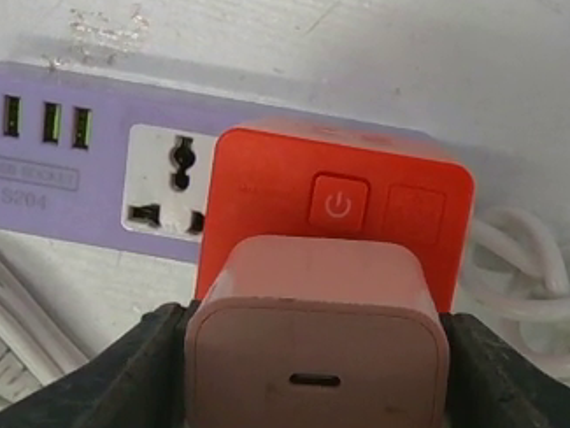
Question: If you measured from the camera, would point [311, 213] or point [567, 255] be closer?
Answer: That would be point [311, 213].

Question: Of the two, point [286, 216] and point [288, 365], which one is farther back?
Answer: Point [286, 216] is further away.

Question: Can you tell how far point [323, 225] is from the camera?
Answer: 17.8 centimeters.

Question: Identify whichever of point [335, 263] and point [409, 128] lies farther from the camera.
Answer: Farther: point [409, 128]

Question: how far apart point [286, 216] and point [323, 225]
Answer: The distance is about 0.9 centimeters.

